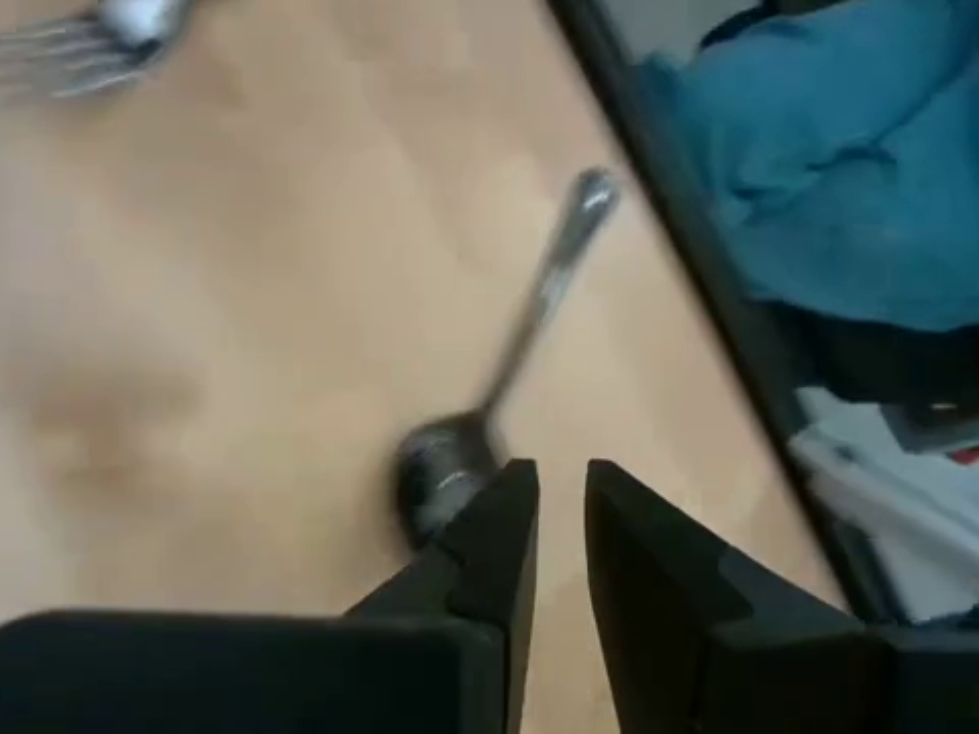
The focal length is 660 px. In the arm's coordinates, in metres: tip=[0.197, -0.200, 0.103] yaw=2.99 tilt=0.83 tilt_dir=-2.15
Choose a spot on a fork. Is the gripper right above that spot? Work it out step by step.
Fork: at (78, 54)
Going straight down, the gripper lands at: (379, 559)
Offset right in the image ≈ -0.113 m
Offset up in the image ≈ 0.151 m
Image right, in the arm's axes = (cos(yaw), sin(yaw)) = (cos(2.99), sin(2.99)) = (-0.989, 0.151)
Image up, in the arm's axes = (-sin(yaw), cos(yaw)) = (-0.151, -0.989)
Move = offset right × image right + offset up × image up = -0.113 × (-0.989, 0.151) + 0.151 × (-0.151, -0.989) = (0.089, -0.166) m
New position = tip + move = (0.197, -0.200) + (0.089, -0.166) = (0.286, -0.366) m
Length of the move = √(0.089² + (-0.166)²) = 0.188 m
Lined up (within 0.02 m)? 0.188 ≥ 0.02, so no
